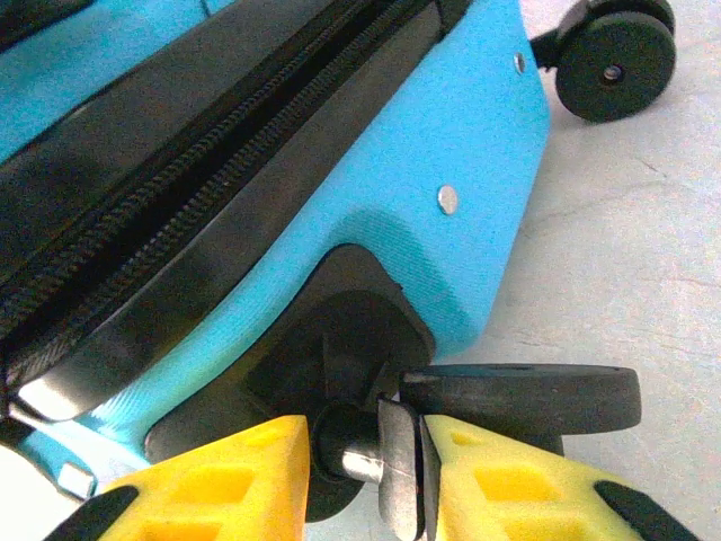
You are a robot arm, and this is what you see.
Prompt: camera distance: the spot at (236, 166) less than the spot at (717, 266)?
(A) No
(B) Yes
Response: (B)

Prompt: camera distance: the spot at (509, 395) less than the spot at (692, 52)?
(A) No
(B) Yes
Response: (B)

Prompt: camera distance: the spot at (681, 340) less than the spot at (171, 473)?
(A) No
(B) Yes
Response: (A)

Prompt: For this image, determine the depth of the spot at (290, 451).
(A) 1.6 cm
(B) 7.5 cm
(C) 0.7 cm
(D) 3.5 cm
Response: (B)

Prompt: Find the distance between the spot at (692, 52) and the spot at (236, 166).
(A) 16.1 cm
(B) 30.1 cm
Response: (B)

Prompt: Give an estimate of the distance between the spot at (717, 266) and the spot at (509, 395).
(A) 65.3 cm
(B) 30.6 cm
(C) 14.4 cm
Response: (C)

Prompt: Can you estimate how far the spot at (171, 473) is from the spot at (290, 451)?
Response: 1.9 cm

